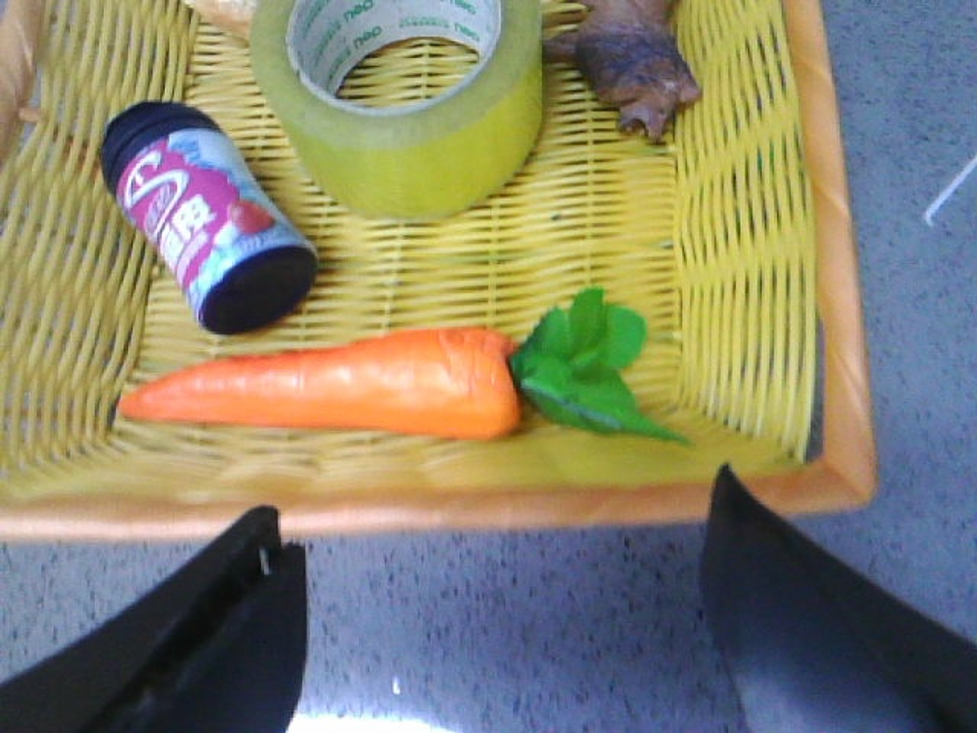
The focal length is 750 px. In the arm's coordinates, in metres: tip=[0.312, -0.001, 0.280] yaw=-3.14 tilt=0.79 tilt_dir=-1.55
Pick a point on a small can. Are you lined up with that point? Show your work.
Small can: pixel (206, 213)
Where the gripper would land, going straight down: (513, 633)
Offset right in the picture ≈ -0.102 m
Offset up in the picture ≈ 0.133 m
Picture right, in the arm's axes = (cos(yaw), sin(yaw)) = (cos(-3.14), sin(-3.14)) = (-1.000, -0.002)
Picture up, in the arm's axes = (-sin(yaw), cos(yaw)) = (0.002, -1.000)
Move = offset right · picture right + offset up · picture up = -0.102 · (-1.000, -0.002) + 0.133 · (0.002, -1.000) = (0.102, -0.133) m
New position = tip + move = (0.312, -0.001) + (0.102, -0.133) = (0.414, -0.134) m
Length of the move = √(0.102² + (-0.133)²) = 0.168 m
Lined up (within 0.02 m)? 0.168 ≥ 0.02, so no
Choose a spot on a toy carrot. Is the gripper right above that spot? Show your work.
Toy carrot: pixel (328, 384)
Where the gripper would land, going straight down: (513, 633)
Offset right in the picture ≈ -0.060 m
Offset up in the picture ≈ 0.075 m
Picture right, in the arm's axes = (cos(yaw), sin(yaw)) = (cos(-3.14), sin(-3.14)) = (-1.000, -0.002)
Picture up, in the arm's axes = (-sin(yaw), cos(yaw)) = (0.002, -1.000)
Move = offset right · picture right + offset up · picture up = -0.060 · (-1.000, -0.002) + 0.075 · (0.002, -1.000) = (0.060, -0.075) m
New position = tip + move = (0.312, -0.001) + (0.060, -0.075) = (0.372, -0.076) m
Length of the move = √(0.060² + (-0.075)²) = 0.096 m
Lined up (within 0.02 m)? 0.096 ≥ 0.02, so no
